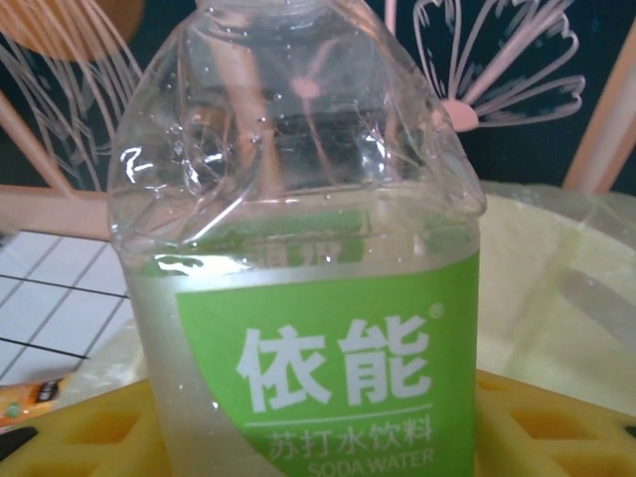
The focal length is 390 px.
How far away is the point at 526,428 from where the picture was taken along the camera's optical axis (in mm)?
67

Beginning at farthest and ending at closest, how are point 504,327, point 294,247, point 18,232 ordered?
point 18,232 → point 504,327 → point 294,247

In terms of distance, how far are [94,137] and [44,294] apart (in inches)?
11.15

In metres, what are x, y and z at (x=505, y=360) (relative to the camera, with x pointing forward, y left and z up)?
(0.289, -0.139, -0.087)

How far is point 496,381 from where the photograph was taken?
8.0cm

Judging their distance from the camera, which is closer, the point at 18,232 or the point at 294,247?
the point at 294,247

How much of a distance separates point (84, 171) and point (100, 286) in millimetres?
179

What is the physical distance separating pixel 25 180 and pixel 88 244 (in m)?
0.137

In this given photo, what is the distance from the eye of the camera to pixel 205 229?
0.190 feet

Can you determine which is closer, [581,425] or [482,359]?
[581,425]

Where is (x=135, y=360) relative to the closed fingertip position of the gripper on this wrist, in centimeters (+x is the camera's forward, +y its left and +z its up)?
(8.2, 8.4, -1.8)

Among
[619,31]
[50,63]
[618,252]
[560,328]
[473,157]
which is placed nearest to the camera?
[618,252]

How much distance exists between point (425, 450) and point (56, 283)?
0.719 metres

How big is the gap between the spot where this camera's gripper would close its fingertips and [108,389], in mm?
120

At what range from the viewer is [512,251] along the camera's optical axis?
233 millimetres

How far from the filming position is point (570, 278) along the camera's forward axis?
217 mm

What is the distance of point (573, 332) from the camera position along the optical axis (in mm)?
230

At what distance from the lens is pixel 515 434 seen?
0.061 meters

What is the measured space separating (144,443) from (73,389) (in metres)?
0.137

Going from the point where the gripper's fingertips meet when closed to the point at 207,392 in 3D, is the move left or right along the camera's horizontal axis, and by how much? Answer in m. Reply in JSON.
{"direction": "left", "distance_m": 0.018}

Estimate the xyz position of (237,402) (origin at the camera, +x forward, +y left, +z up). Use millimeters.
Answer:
(55, 11, -23)

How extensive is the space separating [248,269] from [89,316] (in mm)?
625

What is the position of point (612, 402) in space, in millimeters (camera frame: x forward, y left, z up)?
(217, -164, -89)

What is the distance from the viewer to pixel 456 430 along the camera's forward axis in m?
0.059

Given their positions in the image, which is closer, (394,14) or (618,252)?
(618,252)

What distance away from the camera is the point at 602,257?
0.196 m

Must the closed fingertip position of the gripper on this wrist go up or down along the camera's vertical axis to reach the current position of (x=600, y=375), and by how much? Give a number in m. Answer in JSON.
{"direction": "down", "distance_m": 0.041}
